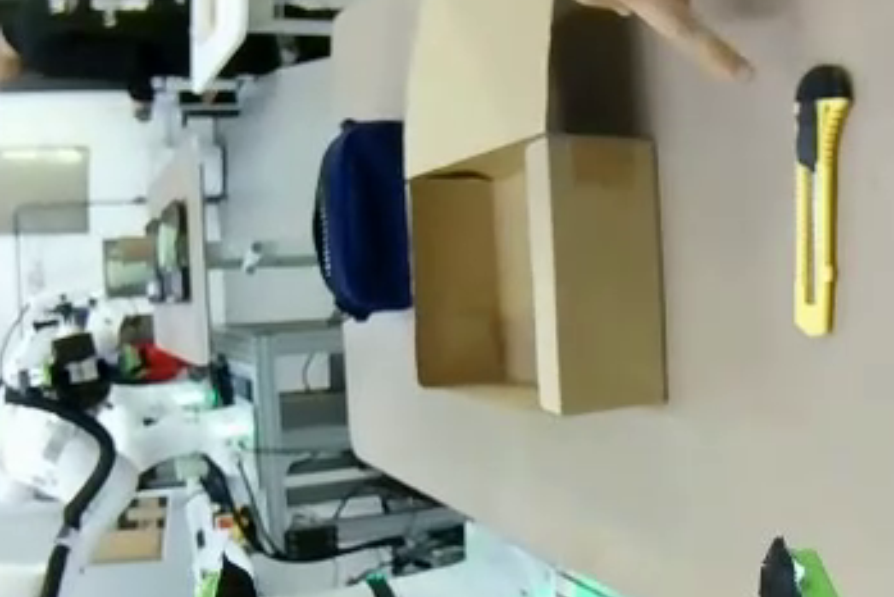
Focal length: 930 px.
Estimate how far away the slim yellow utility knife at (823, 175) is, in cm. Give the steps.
Real span ≈ 14.7 cm
Edge pixels: (823, 65), (823, 334)
Span in pixels = 334 − 65 = 269 px
Distance from the camera = focal length × real span ÷ span in pixels = 930 × 14.7 ÷ 269 = 50.8 cm
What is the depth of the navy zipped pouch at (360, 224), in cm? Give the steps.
Real span ≈ 20.9 cm
Edge pixels: (355, 121), (365, 318)
Span in pixels = √((365 − 355)² + (318 − 121)²) = 197 px
Distance from the camera = focal length × real span ÷ span in pixels = 930 × 20.9 ÷ 197 = 98.7 cm
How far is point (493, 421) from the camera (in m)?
0.877
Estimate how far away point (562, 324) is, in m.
0.592
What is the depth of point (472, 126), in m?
0.686
